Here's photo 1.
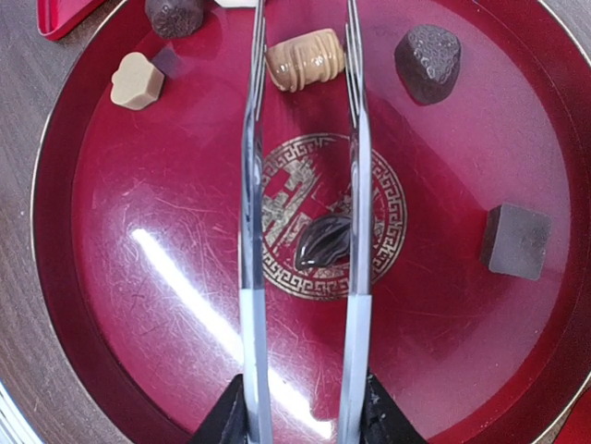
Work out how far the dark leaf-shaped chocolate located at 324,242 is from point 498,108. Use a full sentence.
As the crow flies, the dark leaf-shaped chocolate located at 324,242 to point 498,108 is 10.3 centimetres.
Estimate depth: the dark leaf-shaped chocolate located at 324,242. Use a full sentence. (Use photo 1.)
From where the picture was taken, the dark leaf-shaped chocolate located at 324,242 is about 11.8 centimetres away.
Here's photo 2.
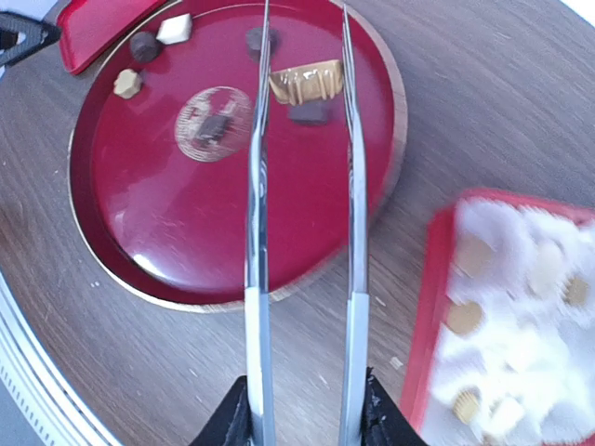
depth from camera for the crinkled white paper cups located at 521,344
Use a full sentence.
Along the camera's viewing axis, the crinkled white paper cups located at 521,344 are 18.4 centimetres out.
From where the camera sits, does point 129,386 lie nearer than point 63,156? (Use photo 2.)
yes
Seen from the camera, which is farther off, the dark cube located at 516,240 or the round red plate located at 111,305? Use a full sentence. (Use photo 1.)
Out of the dark cube located at 516,240 and the round red plate located at 111,305, the one further from the camera is the round red plate.
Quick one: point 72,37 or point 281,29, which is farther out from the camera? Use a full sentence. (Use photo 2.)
As for point 281,29 and point 72,37, the farther away is point 72,37.
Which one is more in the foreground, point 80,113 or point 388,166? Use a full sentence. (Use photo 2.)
Comparing point 80,113 with point 388,166, the nearer to the camera is point 388,166.
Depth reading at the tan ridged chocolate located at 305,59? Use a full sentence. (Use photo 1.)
Relative to the camera, the tan ridged chocolate located at 305,59 sits at a depth of 11.4 centimetres.
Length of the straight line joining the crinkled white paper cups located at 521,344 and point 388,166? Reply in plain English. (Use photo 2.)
Straight-line distance, the crinkled white paper cups located at 521,344 to point 388,166: 16.7 centimetres.
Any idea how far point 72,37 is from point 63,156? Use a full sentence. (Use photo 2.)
The direct distance between point 72,37 and point 63,156 works out to 19.6 centimetres.
